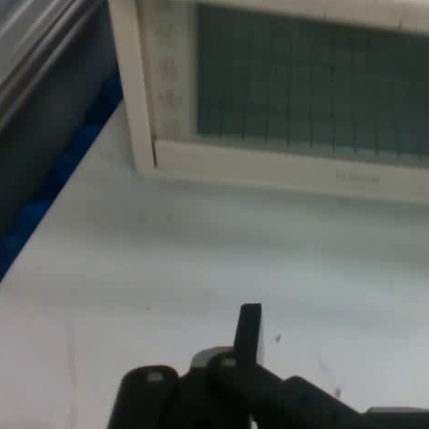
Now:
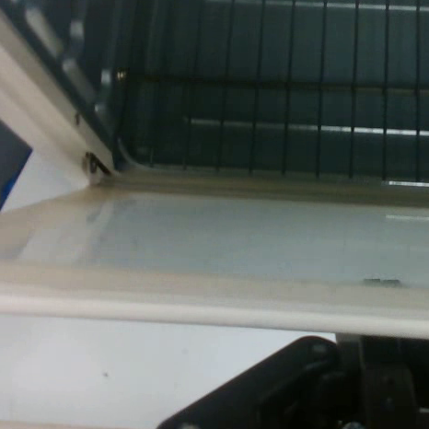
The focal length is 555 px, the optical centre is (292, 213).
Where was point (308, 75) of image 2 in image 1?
[301, 102]
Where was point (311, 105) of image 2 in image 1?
[303, 121]
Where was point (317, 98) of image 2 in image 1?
[307, 116]
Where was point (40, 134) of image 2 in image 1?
[146, 96]
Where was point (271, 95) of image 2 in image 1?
[275, 112]
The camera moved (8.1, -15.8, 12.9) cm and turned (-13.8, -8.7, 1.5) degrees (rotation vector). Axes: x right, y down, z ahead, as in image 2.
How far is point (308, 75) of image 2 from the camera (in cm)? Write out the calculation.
Match in image 1: (301, 102)
Lens distortion: small
With the camera's turn undone = (301, 102) rotated by (13.8, 8.7, -1.5) degrees = (386, -52)
Shift in y = -52 - 75 = -127 px
Pixels from centre = -52 - 213 = -265 px
Depth = (focal length * move down - pixels from centre * move ahead) / shift = (555 * (-15.8) - (-265) * 12.9) / (-127) = (-8769 - (-3418.5)) / (-127) = -5350.5 / (-127) = 42.1 cm
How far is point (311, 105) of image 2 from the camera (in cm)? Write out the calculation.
Match in image 1: (303, 121)
Lens distortion: small
With the camera's turn undone = (303, 121) rotated by (13.8, 8.7, -1.5) degrees = (388, -29)
Shift in y = -29 - 105 = -134 px
Pixels from centre = -29 - 213 = -242 px
Depth = (focal length * move down - pixels from centre * move ahead) / shift = (555 * (-15.8) - (-242) * 12.9) / (-134) = (-8769 - (-3121.8)) / (-134) = -5647.2 / (-134) = 42.1 cm
